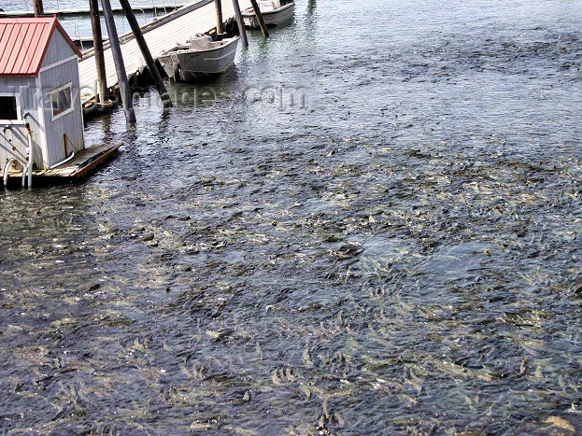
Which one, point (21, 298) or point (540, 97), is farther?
point (540, 97)

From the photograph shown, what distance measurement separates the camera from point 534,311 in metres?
13.8

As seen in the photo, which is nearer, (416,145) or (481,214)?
(481,214)

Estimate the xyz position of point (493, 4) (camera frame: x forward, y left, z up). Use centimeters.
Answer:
(5786, -1444, 1524)

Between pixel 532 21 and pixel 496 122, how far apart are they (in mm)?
25532

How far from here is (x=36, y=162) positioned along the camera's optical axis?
65.6 feet

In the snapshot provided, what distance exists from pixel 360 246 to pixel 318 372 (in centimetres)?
506

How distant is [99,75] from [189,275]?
14.8m

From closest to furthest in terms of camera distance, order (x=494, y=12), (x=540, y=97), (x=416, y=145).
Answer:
(x=416, y=145), (x=540, y=97), (x=494, y=12)

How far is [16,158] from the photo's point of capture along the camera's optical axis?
65.1 feet

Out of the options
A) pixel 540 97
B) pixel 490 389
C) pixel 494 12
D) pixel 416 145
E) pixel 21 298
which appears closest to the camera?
pixel 490 389

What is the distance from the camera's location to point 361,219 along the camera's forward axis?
18.1 meters

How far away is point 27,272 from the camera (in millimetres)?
15571

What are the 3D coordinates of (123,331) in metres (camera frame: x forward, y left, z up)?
(13.30, 2.76, -1.88)

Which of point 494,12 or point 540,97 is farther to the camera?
point 494,12

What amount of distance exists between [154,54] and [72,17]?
2324 cm

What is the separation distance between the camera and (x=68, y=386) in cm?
1168

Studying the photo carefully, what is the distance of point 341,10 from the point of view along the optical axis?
59.3 meters

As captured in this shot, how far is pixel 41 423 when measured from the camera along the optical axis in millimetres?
10871

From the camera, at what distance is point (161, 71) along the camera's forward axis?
34.9m

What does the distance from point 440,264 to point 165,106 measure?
660 inches

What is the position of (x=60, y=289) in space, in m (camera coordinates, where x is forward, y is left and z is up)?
(14.85, 4.26, -1.33)

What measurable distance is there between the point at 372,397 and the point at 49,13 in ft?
159
